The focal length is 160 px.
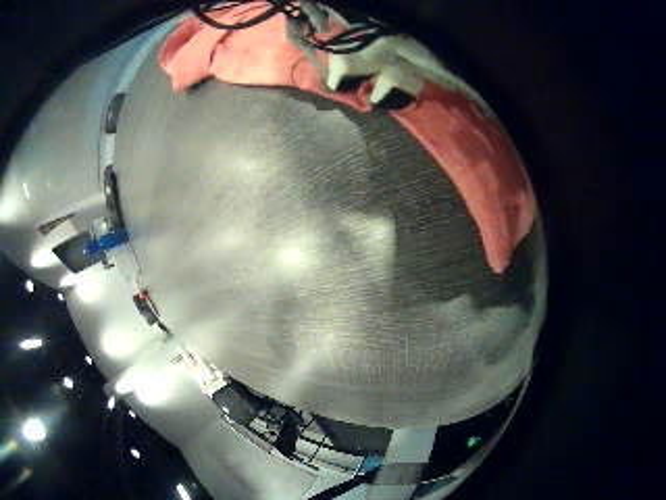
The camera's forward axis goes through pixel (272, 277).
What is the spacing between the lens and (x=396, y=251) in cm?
6.3

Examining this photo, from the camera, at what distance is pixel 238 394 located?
1.121m

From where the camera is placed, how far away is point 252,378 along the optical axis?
25.2 centimetres

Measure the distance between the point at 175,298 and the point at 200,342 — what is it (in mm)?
131

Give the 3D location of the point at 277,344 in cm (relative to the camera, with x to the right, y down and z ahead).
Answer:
(0.7, 7.1, 15.5)

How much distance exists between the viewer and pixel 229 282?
15.8 centimetres

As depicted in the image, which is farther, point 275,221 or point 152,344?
point 152,344

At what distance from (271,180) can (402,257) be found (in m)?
0.085

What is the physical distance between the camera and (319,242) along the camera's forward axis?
0.086m

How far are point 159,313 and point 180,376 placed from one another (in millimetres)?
4087

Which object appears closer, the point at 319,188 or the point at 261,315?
the point at 319,188

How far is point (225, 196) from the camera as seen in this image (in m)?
0.112

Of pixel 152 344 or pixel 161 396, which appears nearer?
pixel 161 396

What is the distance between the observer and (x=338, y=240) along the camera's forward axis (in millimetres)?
79

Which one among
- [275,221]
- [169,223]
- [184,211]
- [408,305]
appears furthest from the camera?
[169,223]

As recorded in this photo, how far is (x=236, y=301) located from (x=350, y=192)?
0.470 ft

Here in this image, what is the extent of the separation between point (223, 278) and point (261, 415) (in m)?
1.585

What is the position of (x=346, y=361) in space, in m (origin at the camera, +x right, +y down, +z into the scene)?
(0.062, 0.069, 0.110)

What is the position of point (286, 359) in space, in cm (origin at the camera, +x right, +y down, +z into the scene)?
(1.7, 9.0, 15.8)

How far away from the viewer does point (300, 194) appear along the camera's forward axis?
0.080 m

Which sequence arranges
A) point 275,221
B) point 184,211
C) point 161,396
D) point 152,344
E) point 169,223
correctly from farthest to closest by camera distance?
point 152,344
point 161,396
point 169,223
point 184,211
point 275,221

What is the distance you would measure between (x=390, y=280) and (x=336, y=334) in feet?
0.184

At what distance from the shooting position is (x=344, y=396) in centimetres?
12.9
